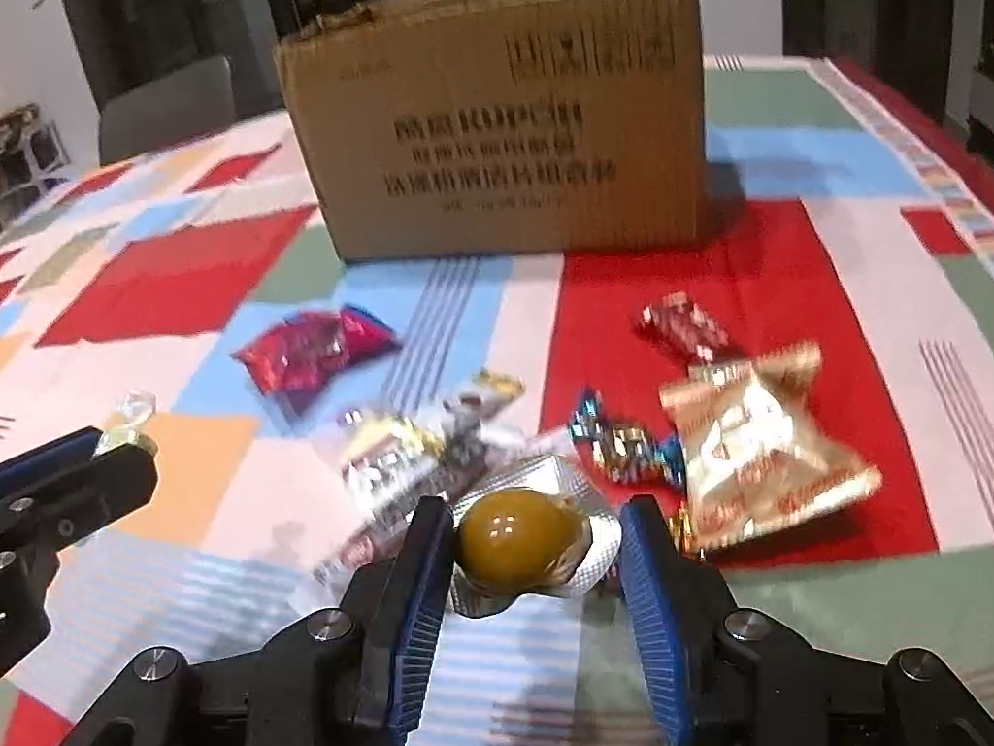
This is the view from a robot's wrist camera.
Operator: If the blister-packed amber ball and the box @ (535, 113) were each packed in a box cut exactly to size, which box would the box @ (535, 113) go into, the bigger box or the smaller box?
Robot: the bigger box
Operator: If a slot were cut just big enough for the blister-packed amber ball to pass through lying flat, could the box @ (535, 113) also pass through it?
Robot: no
